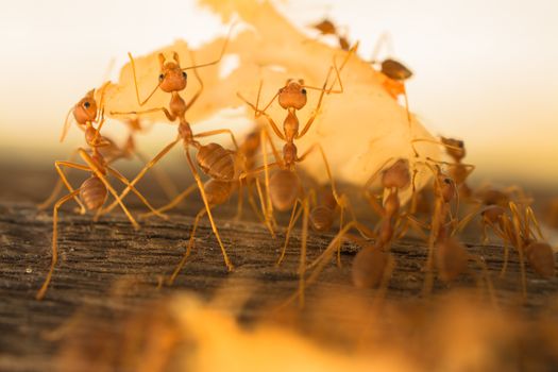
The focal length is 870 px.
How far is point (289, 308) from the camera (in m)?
0.035
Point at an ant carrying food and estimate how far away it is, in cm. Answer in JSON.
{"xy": [287, 161], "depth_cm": 4.7}
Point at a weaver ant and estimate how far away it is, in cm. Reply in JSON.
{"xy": [176, 111], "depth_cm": 4.9}
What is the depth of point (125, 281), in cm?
3.8
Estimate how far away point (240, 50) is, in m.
0.049
